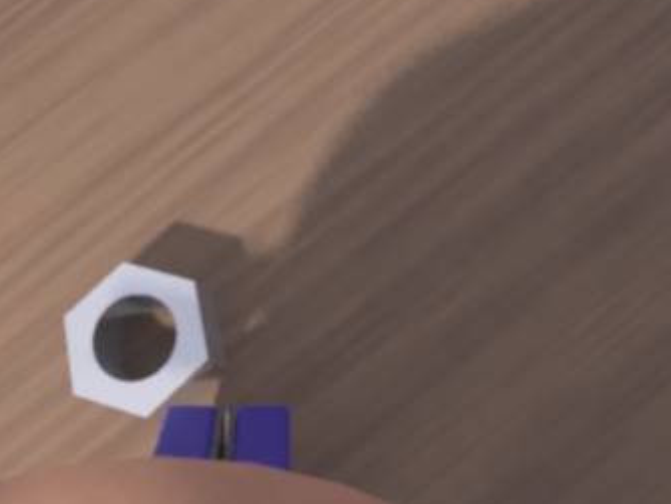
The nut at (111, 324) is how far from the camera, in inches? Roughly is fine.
6

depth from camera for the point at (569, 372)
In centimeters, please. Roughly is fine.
15

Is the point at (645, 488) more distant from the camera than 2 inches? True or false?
true

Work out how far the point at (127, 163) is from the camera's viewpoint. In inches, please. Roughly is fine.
7

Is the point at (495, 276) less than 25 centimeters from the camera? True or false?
true

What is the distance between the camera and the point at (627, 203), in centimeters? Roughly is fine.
16

